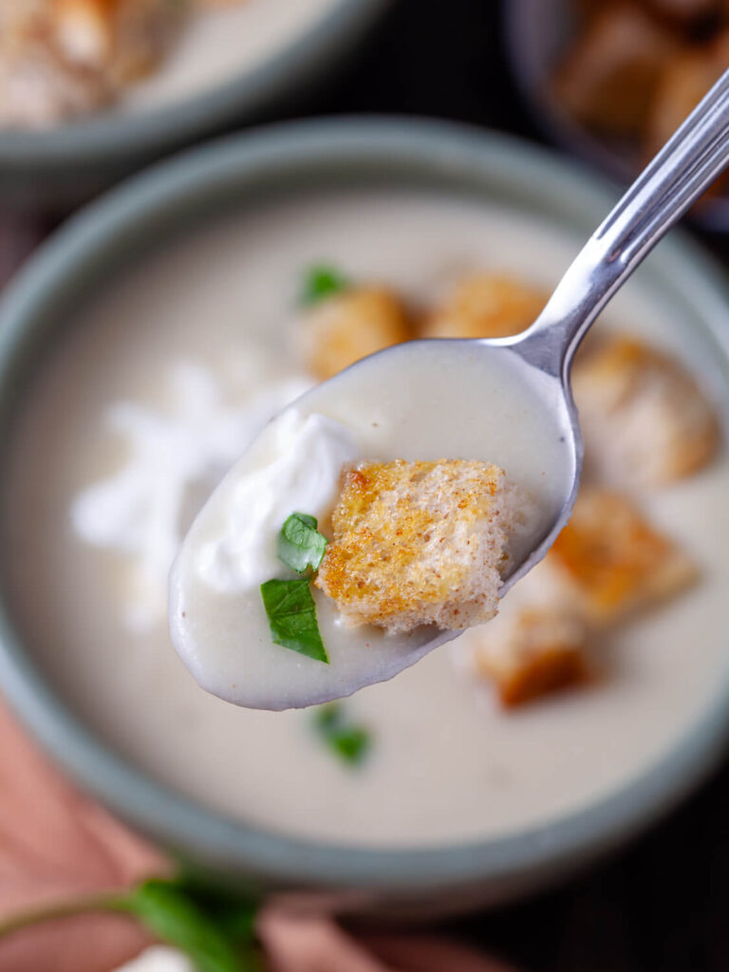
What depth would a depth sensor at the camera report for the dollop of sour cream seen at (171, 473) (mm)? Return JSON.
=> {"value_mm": 328}
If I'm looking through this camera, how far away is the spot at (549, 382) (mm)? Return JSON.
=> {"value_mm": 242}
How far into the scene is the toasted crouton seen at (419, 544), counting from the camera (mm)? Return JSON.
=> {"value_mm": 227}
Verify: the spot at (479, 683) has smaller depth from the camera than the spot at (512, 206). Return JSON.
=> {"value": true}
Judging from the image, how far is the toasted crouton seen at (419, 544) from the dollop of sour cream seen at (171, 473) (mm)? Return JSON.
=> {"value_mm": 110}
